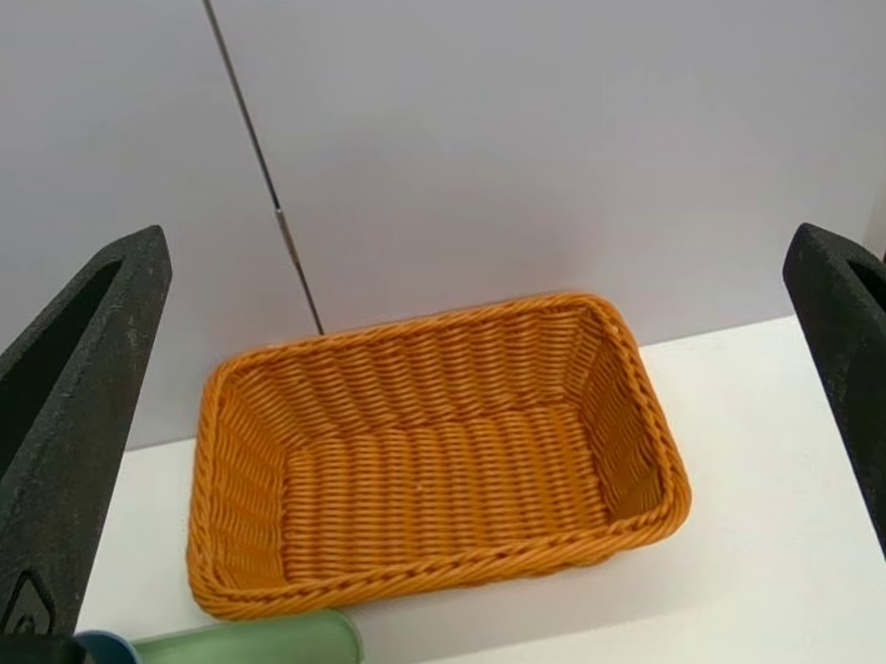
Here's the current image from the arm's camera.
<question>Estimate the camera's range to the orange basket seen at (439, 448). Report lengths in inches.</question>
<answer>24.0 in.</answer>
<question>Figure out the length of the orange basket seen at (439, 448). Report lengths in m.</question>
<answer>0.300 m.</answer>
